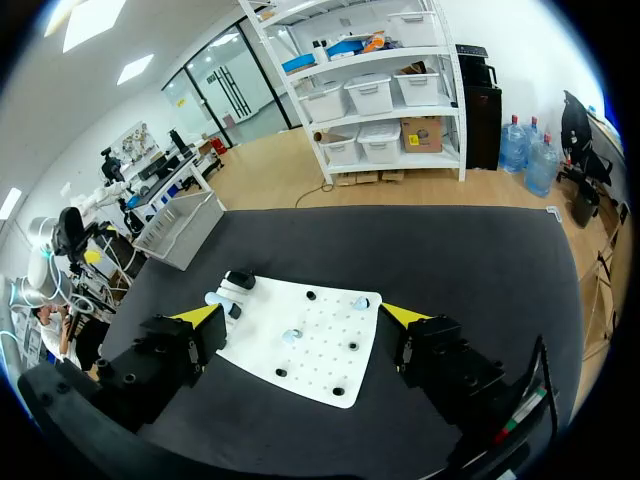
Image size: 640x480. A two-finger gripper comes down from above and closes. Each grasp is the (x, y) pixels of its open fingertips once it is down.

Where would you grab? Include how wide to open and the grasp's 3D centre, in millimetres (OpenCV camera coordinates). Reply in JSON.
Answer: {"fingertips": [[244, 299], [249, 267]], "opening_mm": 70, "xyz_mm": [-108, 88, 360]}

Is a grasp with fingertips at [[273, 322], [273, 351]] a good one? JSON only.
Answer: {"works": false, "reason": "misses"}

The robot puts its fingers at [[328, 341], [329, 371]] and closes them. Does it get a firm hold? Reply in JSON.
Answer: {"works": false, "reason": "misses"}

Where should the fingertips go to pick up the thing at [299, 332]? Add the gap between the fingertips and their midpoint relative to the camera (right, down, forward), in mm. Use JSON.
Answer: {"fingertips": [[293, 320], [294, 350]], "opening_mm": 46, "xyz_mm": [-19, 140, 267]}

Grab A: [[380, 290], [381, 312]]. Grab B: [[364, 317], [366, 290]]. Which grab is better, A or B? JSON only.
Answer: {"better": "B", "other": "misses"}

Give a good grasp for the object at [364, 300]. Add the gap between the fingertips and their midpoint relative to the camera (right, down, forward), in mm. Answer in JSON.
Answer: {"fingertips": [[356, 295], [370, 312]], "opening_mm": 33, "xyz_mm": [73, 92, 262]}

